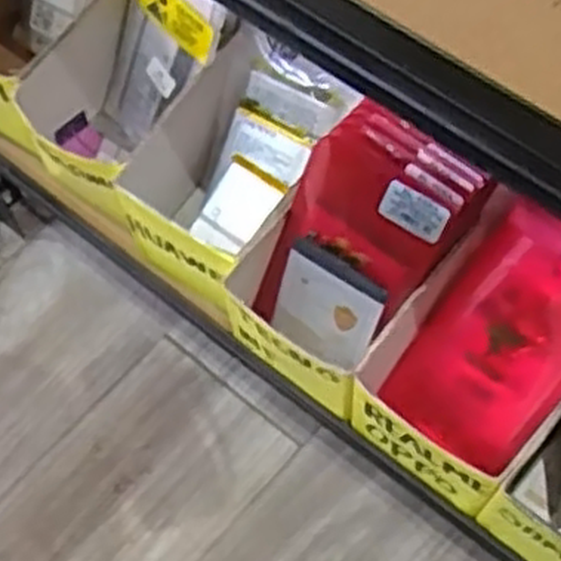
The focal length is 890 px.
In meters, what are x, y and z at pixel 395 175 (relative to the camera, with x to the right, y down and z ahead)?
(0.059, -0.053, 0.471)

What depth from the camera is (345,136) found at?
478 mm

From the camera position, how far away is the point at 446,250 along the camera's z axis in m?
0.483

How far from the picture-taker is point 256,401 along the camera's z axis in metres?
0.711

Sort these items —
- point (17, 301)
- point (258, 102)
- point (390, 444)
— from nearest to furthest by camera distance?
point (390, 444), point (258, 102), point (17, 301)

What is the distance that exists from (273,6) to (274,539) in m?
0.457

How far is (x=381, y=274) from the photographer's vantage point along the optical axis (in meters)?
0.488

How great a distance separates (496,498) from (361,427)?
9.2cm

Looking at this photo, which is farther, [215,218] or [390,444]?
[215,218]

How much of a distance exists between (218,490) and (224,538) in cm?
3.8

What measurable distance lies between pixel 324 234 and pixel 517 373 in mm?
135

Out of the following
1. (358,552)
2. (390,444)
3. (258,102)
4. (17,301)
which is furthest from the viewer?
(17,301)

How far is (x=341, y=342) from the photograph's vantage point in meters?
0.519

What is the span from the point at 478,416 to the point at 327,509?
0.647 ft

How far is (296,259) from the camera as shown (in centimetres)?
51.6

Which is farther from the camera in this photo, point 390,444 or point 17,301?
point 17,301

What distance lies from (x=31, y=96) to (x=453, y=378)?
1.032ft

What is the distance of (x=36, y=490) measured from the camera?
67.9 cm

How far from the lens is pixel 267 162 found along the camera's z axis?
0.585 metres

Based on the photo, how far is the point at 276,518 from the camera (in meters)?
0.665

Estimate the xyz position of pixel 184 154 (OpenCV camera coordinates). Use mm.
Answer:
(-62, -79, 581)

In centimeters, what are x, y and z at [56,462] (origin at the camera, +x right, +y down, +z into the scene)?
(-17.9, 14.6, 69.1)
